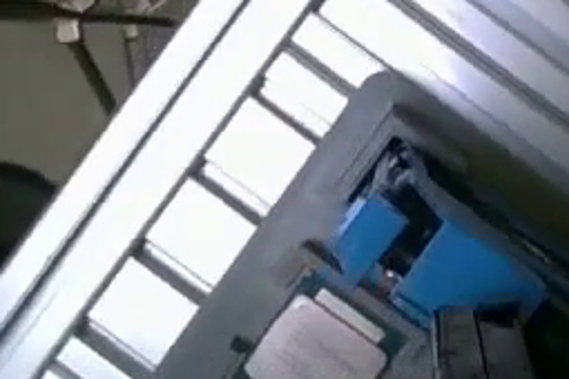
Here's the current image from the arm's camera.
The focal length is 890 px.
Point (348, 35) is zero millimetres above the work surface.
